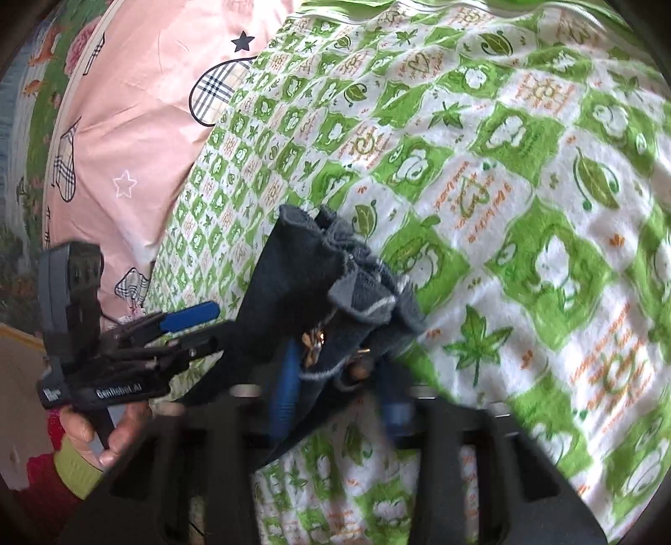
Prompt: Where along the depth axis is pixel 480,336, counting from the camera?
A: 0.08 m
B: 0.05 m
Response: A

Prompt: What's the 3D distance the small metal fastener at 314,339 to the pink sheet at 139,126?
A: 0.11 m
B: 0.24 m
C: 0.52 m
D: 1.13 m
Response: C

Prompt: Please tell me the depth of pixel 437,225 as seen from the camera.
A: 0.06 m
B: 0.11 m
Response: B

Prompt: Guess how far the small metal fastener at 314,339 is from the lens.
A: 0.43 m
B: 0.10 m
C: 0.89 m
D: 0.21 m
Response: B

Prompt: If I'm looking through this camera, how far away is pixel 356,169?
A: 0.30 m
B: 0.09 m
C: 0.05 m
D: 0.16 m
Response: D

Prompt: Range to the pink sheet at 139,126?
A: 0.32 m
B: 0.63 m
Response: A

Prompt: Length of the straight line joining pixel 394,227 and pixel 356,169?
A: 0.06 m
B: 0.04 m
Response: A

